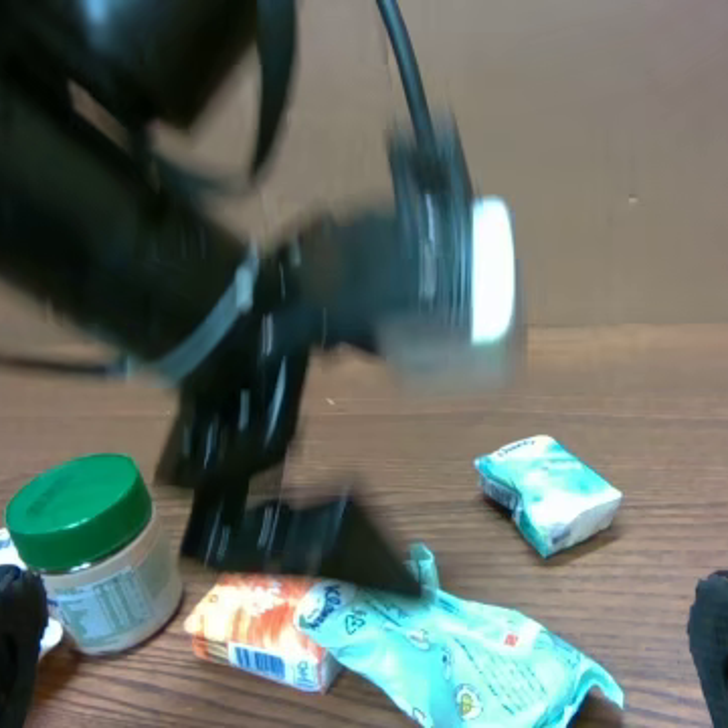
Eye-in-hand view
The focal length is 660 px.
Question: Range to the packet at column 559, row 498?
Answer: approx. 34.7 cm

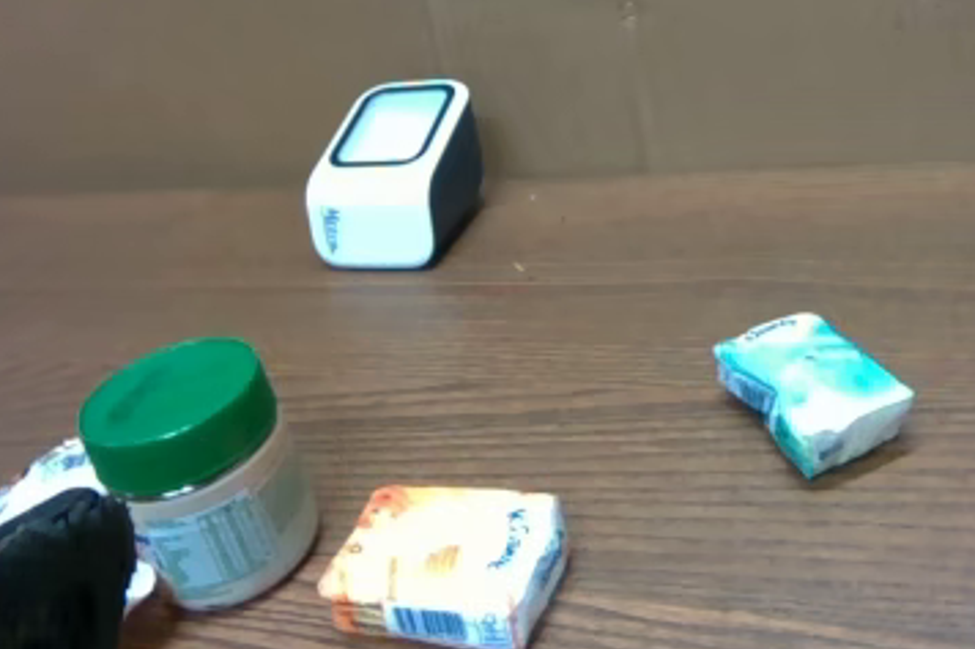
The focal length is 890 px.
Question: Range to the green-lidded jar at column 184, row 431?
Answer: approx. 30.5 cm

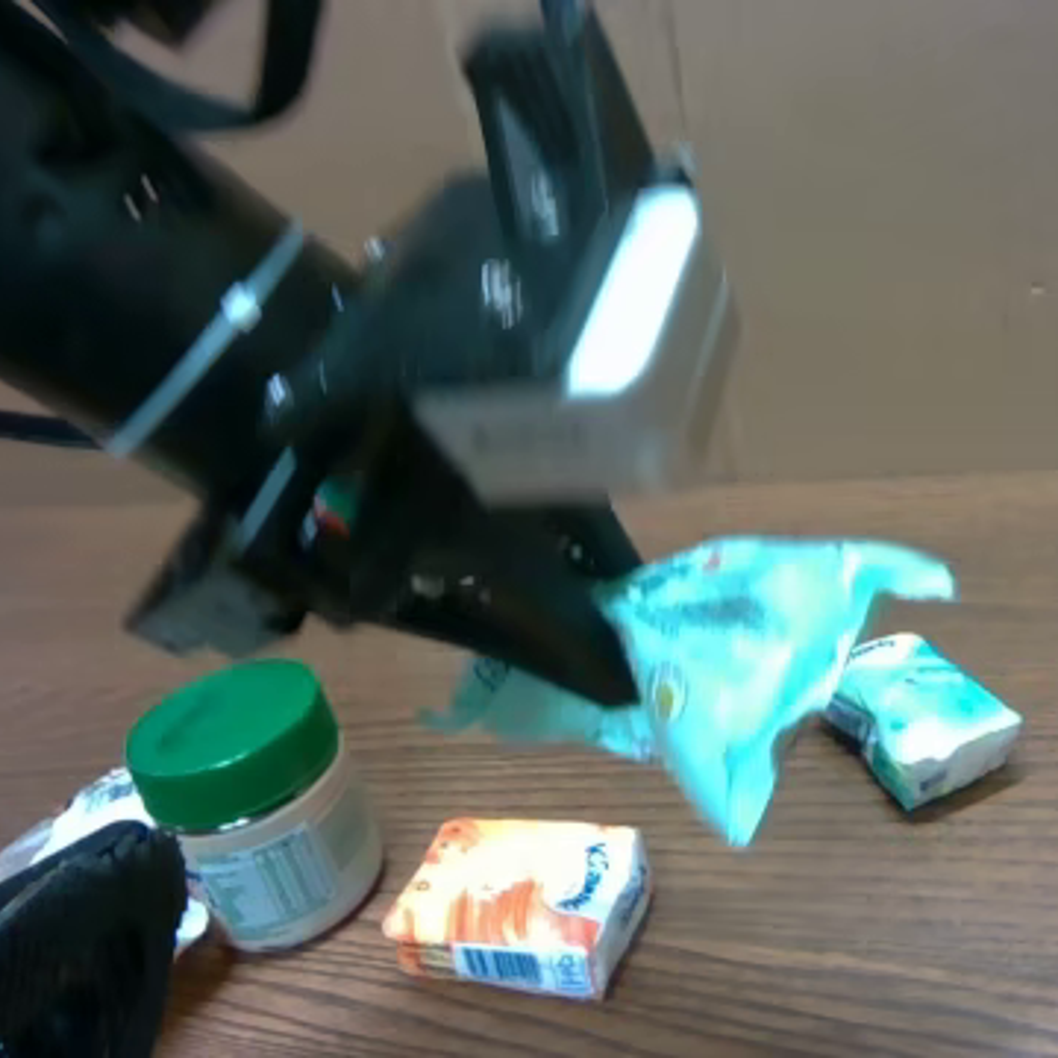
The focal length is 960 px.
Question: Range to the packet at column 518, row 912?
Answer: approx. 30.6 cm

